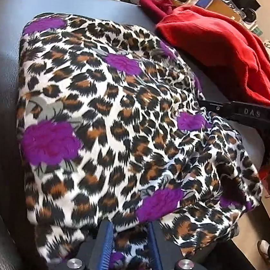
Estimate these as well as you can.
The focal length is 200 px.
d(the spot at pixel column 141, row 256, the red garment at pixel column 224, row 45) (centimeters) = 43.0
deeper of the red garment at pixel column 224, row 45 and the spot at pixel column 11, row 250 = red garment at pixel column 224, row 45
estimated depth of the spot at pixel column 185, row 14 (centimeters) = 44.3
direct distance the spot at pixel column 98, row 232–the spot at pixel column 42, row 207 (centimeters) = 3.3
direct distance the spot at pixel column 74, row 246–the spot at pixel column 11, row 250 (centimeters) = 4.7
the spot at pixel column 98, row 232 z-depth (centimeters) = 9.1
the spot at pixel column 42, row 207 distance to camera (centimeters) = 9.0
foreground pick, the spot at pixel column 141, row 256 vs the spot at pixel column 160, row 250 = spot at pixel column 160, row 250
